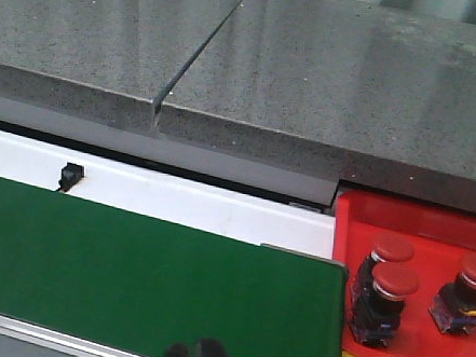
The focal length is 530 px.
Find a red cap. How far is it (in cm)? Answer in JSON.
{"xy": [393, 248], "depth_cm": 47.4}
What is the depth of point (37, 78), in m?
0.621
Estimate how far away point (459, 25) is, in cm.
100.3
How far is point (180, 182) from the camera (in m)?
0.650
